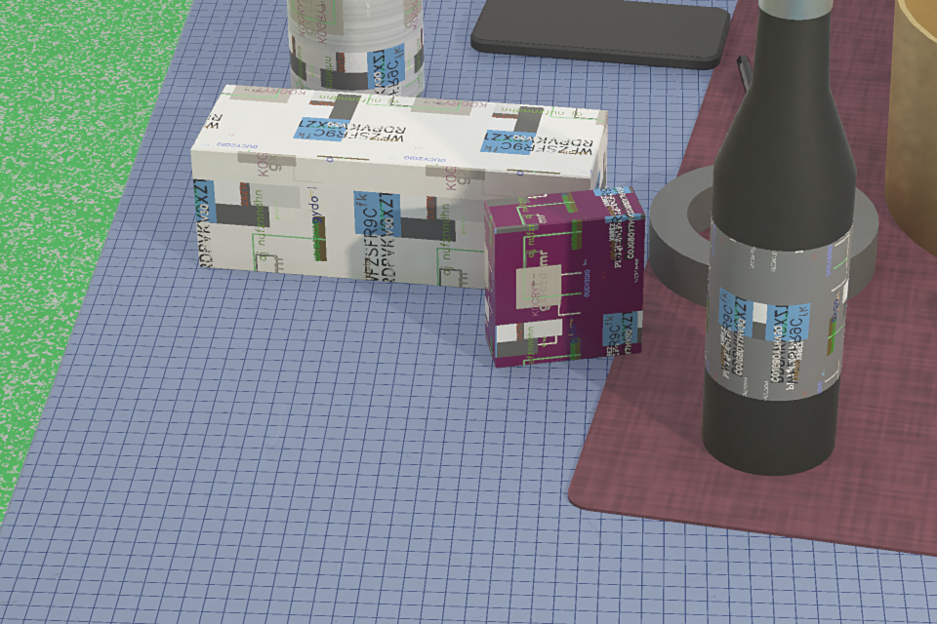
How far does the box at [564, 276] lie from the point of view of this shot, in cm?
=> 118.7
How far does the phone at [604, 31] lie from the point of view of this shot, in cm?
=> 149.2
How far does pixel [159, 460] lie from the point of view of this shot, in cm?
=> 115.1
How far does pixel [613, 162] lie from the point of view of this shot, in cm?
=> 138.0
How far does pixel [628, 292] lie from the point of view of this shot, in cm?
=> 119.8
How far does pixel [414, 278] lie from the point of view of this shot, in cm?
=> 127.4
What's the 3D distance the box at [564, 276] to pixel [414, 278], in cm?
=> 11.2
